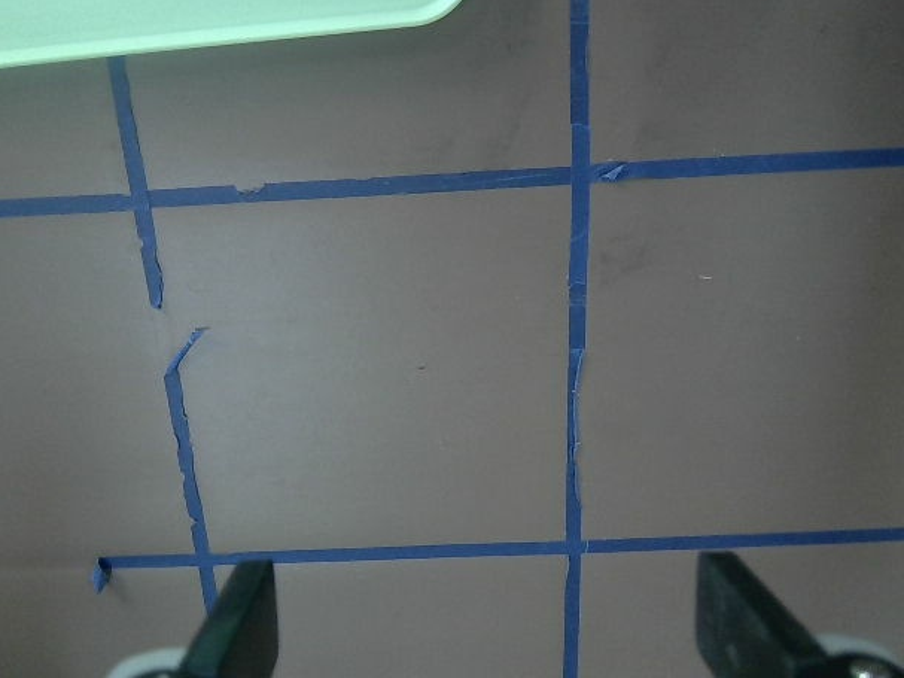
**what's the in-plane offset to the rectangular mint-green tray at (18, 14) from the tool tip's line
(1) left 22.6 cm / up 19.5 cm (2) right 22.6 cm / down 19.5 cm (3) right 22.6 cm / up 19.5 cm (4) left 22.6 cm / down 19.5 cm**
1

**How far does the hand have to reach forward to get level with the rectangular mint-green tray at (18, 14)?
(1) 13.4 cm (2) 5.3 cm (3) 21.2 cm (4) 8.4 cm**
3

